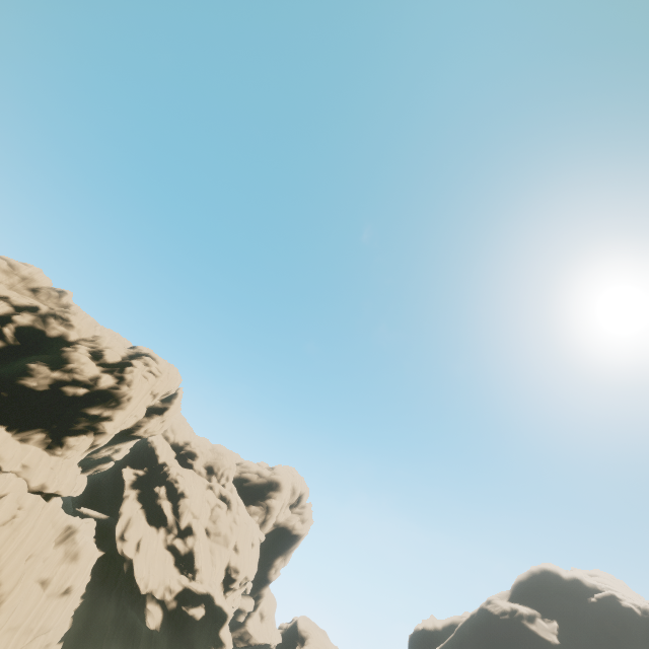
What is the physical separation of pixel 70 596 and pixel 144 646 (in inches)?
447

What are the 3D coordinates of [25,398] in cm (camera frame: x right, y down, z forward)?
(-3152, 776, 3425)

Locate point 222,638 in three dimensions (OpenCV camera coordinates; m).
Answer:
(-12.36, 38.05, 39.34)

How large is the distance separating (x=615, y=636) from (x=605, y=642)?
2170 millimetres

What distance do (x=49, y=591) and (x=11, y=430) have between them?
16.1 meters

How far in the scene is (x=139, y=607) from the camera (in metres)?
37.8

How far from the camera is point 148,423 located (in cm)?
4619

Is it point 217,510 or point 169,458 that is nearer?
point 217,510

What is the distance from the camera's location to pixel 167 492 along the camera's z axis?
52.8m

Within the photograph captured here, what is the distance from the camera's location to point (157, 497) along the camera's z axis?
51000mm

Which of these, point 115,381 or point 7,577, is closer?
point 7,577

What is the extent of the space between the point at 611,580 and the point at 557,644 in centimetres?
3787

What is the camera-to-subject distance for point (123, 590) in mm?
39812

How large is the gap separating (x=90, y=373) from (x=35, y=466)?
10.6m

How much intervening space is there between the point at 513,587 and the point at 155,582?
72.6 m

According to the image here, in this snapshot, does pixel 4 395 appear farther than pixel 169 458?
No

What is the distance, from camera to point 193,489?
2180 inches

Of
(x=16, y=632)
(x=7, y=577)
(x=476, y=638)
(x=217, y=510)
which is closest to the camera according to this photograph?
(x=7, y=577)

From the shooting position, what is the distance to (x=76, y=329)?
44.3 metres

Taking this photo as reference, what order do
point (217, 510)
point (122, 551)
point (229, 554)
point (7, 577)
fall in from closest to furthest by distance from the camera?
1. point (7, 577)
2. point (122, 551)
3. point (229, 554)
4. point (217, 510)

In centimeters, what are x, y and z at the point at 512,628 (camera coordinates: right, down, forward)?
(3369, 5440, 5812)

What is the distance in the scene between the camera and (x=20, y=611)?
2931cm

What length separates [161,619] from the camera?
3791cm
